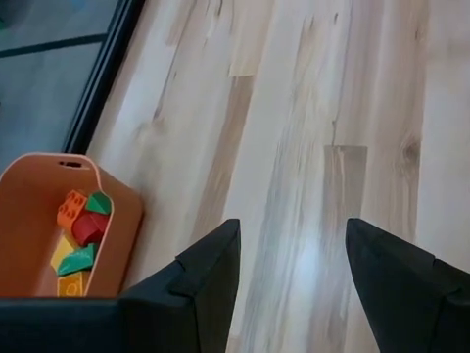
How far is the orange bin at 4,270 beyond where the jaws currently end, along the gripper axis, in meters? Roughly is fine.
0.19
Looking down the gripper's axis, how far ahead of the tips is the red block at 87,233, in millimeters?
203
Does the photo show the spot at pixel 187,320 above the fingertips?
no
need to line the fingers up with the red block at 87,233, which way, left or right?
left
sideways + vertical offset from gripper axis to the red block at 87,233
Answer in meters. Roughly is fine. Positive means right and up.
-0.20, -0.12
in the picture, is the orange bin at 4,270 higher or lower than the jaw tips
lower
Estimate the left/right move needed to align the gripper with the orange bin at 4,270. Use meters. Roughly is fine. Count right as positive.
-0.29
